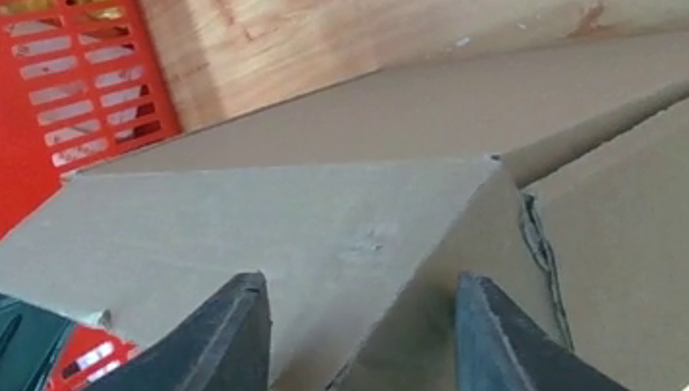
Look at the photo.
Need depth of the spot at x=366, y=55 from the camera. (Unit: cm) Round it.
About 47 centimeters

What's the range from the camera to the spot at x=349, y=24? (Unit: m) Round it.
About 0.47 meters

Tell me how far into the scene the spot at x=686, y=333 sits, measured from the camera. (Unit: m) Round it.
About 0.19 meters

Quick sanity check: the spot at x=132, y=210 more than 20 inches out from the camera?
No

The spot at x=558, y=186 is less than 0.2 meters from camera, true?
Yes

